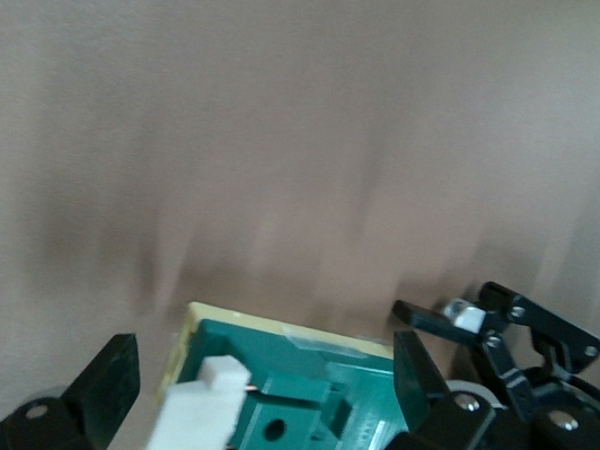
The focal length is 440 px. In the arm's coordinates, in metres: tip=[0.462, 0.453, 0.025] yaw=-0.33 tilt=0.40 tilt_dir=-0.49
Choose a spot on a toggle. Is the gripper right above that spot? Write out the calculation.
Toggle: pixel (202, 405)
Spot straight below the gripper: (262, 335)
Error right in the picture ≈ -0.028 m
Error up in the picture ≈ -0.005 m
Picture right, in the arm's axes = (cos(yaw), sin(yaw)) = (cos(-0.33), sin(-0.33)) = (0.946, -0.324)
Picture up, in the arm's axes = (-sin(yaw), cos(yaw)) = (0.324, 0.946)
Move = error right * picture right + error up * picture up = -0.028 * (0.946, -0.324) + (-0.005) * (0.324, 0.946) = (-0.028, 0.004) m
Goal = tip + move = (0.462, 0.453) + (-0.028, 0.004) = (0.434, 0.457) m
Distance to move = sqrt((-0.028)^2 + 0.004^2) = 0.028 m
Lined up (within 0.02 m)? 0.028 >= 0.02, so no
